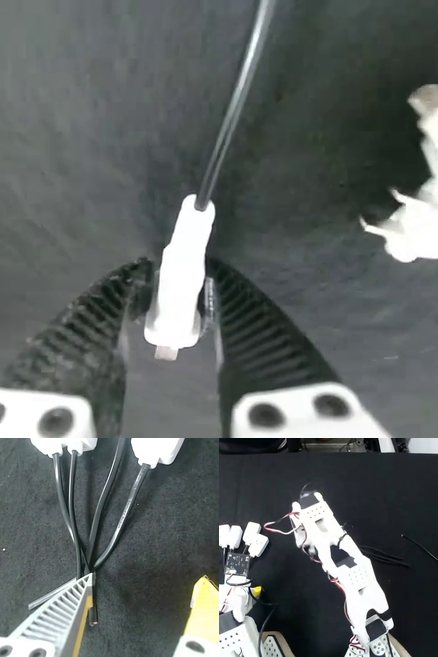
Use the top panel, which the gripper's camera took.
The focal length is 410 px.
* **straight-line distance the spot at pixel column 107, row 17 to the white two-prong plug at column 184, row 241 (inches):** 2.3
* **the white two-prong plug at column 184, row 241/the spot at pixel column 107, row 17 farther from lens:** white two-prong plug at column 184, row 241
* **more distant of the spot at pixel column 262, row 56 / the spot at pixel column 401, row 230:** spot at pixel column 401, row 230
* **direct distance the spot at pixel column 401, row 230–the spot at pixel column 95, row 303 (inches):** 3.6
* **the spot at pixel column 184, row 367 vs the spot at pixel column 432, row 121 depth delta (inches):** 3.1
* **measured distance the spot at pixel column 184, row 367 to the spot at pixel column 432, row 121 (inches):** 5.3
